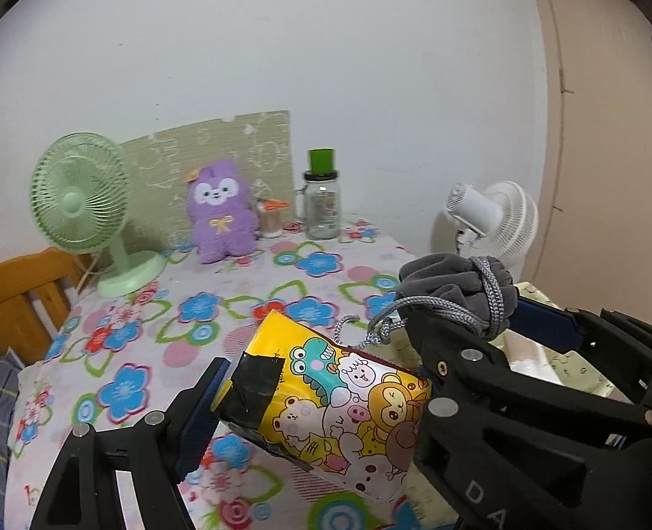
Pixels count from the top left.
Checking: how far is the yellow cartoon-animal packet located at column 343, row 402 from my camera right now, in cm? 8.7 cm or so.
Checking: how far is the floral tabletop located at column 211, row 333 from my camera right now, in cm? 34.6 cm or so.
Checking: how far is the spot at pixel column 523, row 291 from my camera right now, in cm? 24.5 cm or so.
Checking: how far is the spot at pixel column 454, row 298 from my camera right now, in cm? 11.0 cm or so.
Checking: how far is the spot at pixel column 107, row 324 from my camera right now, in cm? 36.0 cm or so.
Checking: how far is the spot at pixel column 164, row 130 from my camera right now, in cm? 49.8 cm or so.
